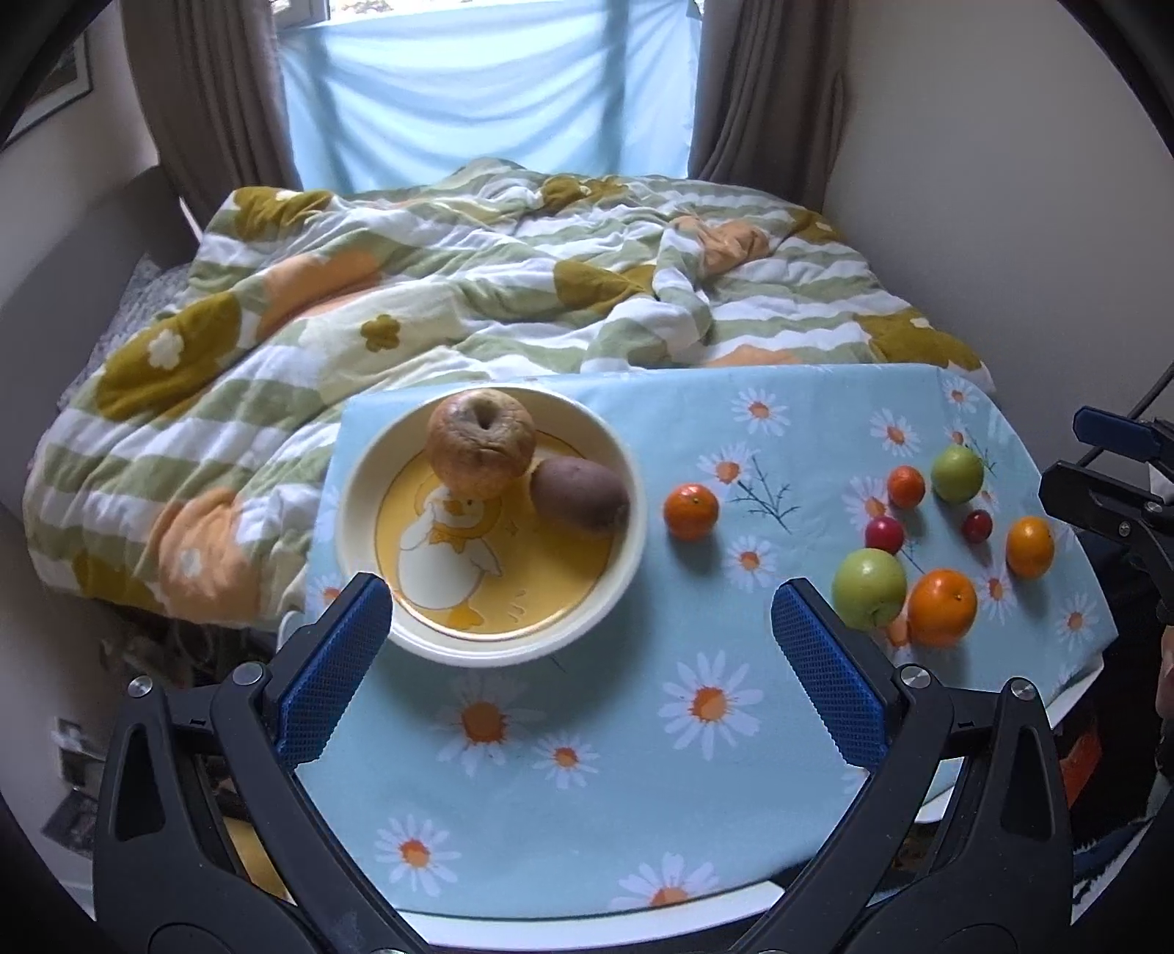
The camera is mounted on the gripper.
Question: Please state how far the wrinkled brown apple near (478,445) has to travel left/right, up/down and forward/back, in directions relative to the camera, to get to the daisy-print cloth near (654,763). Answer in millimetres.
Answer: right 102 mm, down 182 mm and back 50 mm

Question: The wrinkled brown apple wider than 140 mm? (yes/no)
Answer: no

